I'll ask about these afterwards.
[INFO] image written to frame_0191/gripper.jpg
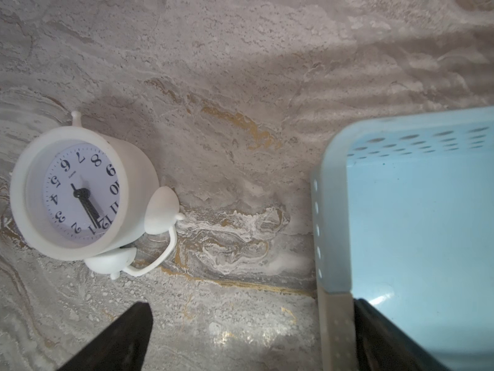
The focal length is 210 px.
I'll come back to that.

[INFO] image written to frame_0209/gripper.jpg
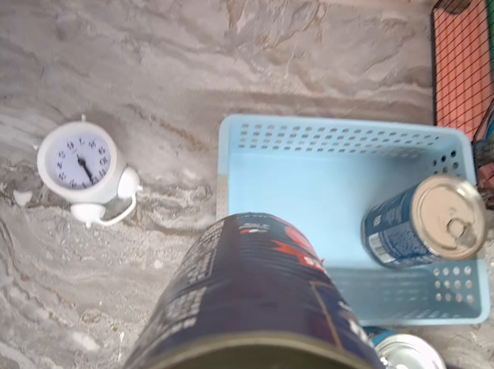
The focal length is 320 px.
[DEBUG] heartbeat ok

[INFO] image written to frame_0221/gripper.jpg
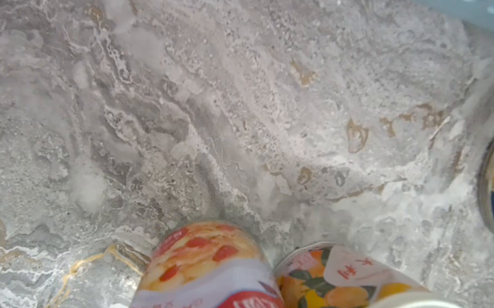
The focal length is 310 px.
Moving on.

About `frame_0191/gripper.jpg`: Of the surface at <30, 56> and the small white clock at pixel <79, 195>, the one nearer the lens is the small white clock at pixel <79, 195>.
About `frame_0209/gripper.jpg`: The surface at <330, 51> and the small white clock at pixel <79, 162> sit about 37.1cm from each other.
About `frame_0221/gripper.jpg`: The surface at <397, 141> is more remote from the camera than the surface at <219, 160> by 2.5cm.
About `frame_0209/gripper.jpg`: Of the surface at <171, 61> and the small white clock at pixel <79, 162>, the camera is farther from the surface at <171, 61>.
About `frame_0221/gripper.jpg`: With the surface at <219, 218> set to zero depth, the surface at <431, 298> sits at -5.7cm.
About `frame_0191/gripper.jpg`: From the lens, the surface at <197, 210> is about 17.4cm away.
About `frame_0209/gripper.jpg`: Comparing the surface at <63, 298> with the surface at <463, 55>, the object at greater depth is the surface at <463, 55>.
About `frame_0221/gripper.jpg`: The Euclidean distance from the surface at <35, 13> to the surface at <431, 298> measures 18.2cm.
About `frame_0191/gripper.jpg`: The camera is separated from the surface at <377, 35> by 16.4cm.
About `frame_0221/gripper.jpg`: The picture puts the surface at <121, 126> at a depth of 14.6cm.
